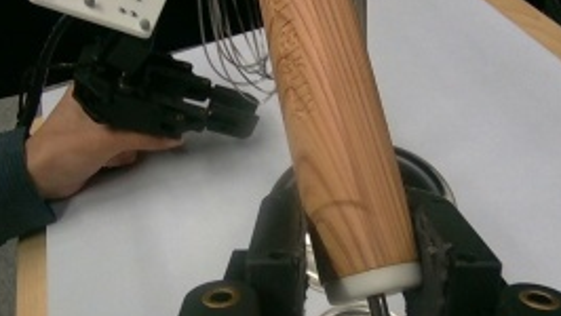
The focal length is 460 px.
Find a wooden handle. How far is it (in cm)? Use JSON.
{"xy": [336, 129], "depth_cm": 9.7}
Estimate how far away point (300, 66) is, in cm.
10.4
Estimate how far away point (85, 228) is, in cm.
38.1
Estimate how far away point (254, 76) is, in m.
0.482
